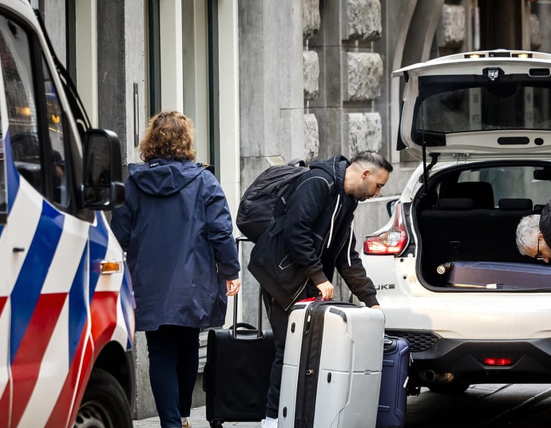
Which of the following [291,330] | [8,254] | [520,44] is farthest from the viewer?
[520,44]

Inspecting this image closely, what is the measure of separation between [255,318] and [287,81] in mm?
2222

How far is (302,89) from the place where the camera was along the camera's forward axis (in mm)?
24174

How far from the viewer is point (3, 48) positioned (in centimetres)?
1077

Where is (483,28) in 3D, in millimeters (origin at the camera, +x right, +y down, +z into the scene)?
(2441, -2178, 34073)

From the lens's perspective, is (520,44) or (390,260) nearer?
(390,260)

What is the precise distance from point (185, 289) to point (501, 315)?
192cm

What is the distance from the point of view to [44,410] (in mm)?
10930

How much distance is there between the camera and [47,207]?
11.1 meters

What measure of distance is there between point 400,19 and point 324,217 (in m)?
12.3

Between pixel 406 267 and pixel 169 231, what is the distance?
6.18ft

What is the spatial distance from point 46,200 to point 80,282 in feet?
1.77

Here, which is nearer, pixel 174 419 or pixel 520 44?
pixel 174 419

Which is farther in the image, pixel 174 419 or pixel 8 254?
pixel 174 419

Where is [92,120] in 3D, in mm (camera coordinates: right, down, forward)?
(-1230, -630, 19533)

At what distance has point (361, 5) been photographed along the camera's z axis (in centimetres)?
2672

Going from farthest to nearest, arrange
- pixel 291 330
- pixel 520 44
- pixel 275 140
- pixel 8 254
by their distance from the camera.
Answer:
pixel 520 44
pixel 275 140
pixel 291 330
pixel 8 254

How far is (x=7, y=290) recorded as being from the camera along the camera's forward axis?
34.2 feet

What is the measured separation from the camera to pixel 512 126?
1820 cm

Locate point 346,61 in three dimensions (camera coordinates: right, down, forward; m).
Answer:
(0.64, -1.37, 26.15)

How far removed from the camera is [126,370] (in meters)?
12.6

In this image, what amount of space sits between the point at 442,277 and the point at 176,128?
2.55 meters

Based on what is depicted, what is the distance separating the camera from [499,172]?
65.0 ft
